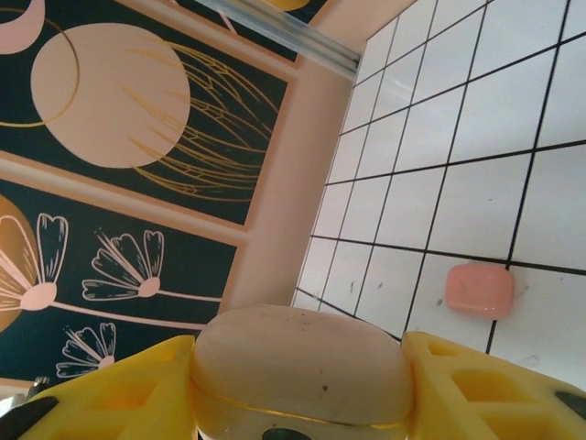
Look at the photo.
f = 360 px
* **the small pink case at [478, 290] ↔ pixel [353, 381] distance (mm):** 265
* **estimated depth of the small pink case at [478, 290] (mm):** 297
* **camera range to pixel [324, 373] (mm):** 75
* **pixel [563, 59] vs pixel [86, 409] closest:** pixel [86, 409]
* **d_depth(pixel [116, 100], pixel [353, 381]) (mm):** 556
